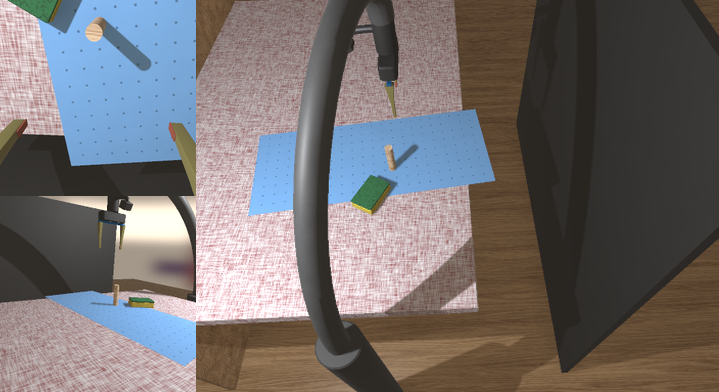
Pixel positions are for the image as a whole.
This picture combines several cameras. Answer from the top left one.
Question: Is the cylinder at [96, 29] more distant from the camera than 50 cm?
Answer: No

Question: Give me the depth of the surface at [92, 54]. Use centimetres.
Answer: ~33.5 cm

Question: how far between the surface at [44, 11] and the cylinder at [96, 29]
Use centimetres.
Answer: ~8.8 cm

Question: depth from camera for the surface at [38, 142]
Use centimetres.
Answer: ~92.3 cm

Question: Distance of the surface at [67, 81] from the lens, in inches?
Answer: ~14.0 in

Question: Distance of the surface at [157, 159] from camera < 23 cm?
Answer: No

